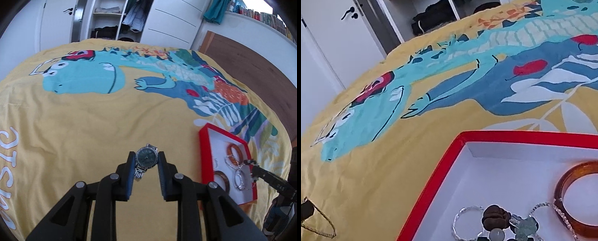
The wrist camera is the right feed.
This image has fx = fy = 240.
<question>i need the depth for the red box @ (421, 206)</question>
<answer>Approx. 222 mm.</answer>
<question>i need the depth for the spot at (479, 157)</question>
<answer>Approx. 279 mm.</answer>
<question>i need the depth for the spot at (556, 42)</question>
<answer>Approx. 442 mm.</answer>
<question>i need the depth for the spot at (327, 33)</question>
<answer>Approx. 1973 mm.</answer>
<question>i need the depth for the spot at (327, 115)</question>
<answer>Approx. 978 mm.</answer>
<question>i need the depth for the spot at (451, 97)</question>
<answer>Approx. 445 mm.</answer>
